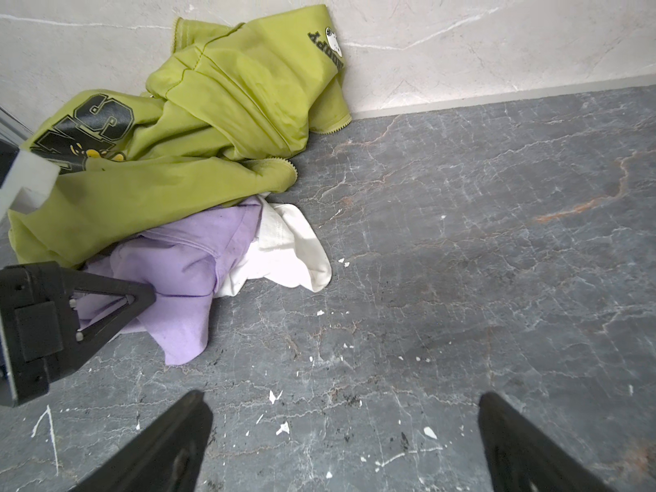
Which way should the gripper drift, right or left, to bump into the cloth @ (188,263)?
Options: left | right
left
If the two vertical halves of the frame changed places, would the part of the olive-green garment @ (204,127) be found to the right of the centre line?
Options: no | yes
yes
